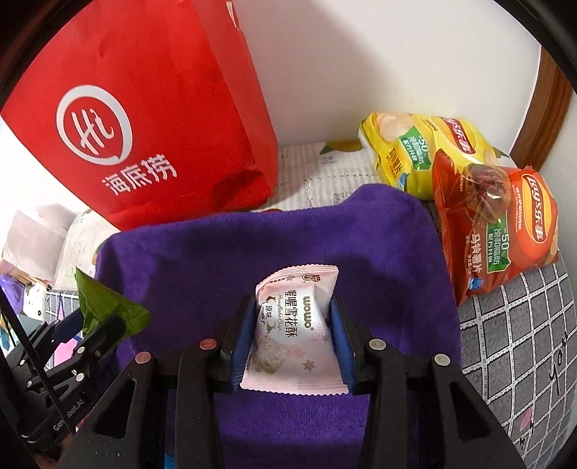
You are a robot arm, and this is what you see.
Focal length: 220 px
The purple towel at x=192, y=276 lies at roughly nineteen centimetres from the camera.
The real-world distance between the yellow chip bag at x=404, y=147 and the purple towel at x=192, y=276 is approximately twenty-three centimetres.
